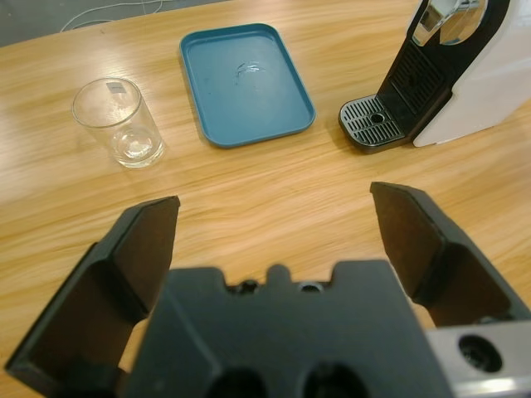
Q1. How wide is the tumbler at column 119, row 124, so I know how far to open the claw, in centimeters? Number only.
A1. 6.8

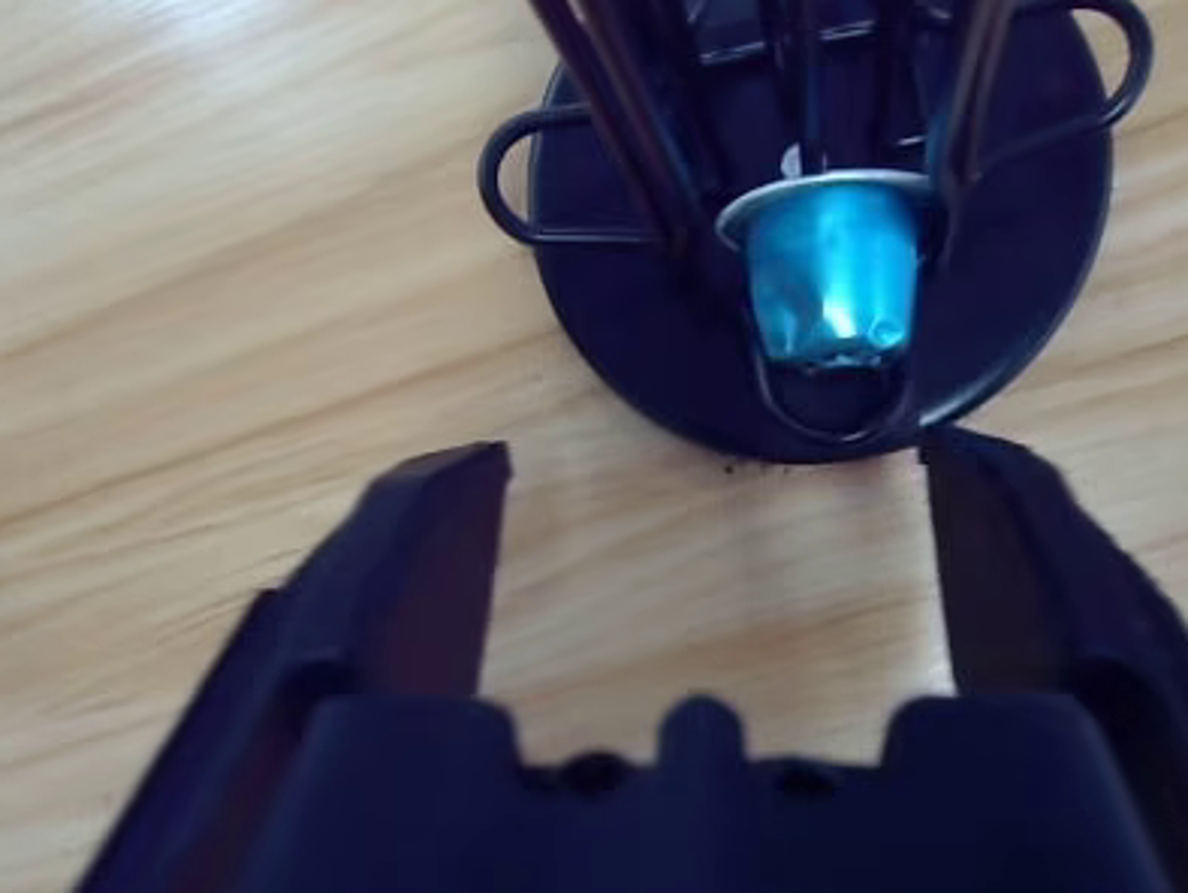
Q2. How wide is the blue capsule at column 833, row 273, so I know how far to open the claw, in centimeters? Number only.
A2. 2.8

